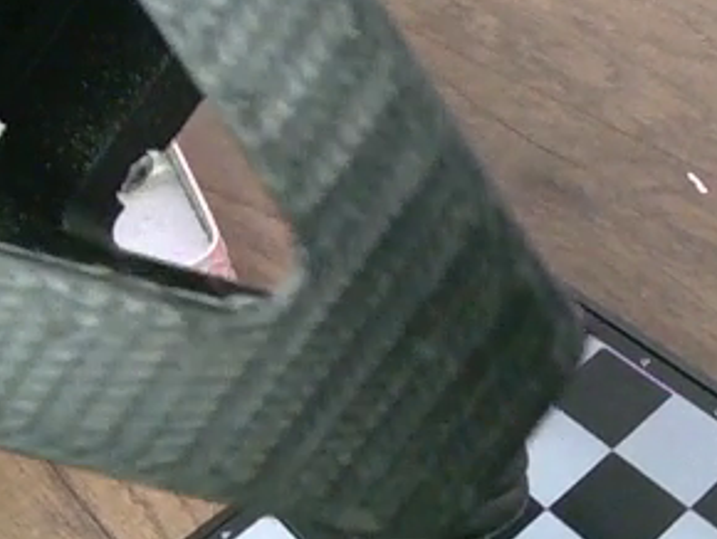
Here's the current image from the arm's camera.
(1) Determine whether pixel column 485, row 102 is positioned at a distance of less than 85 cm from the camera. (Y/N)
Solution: Y.
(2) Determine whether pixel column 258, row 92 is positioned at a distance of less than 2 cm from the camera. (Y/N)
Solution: N.
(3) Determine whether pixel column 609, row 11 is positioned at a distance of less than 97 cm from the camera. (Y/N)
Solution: Y.
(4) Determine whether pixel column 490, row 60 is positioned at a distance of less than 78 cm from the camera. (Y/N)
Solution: Y.
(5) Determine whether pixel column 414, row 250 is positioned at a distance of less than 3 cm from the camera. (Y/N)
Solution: N.
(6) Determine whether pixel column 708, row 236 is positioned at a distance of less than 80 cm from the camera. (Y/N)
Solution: Y.
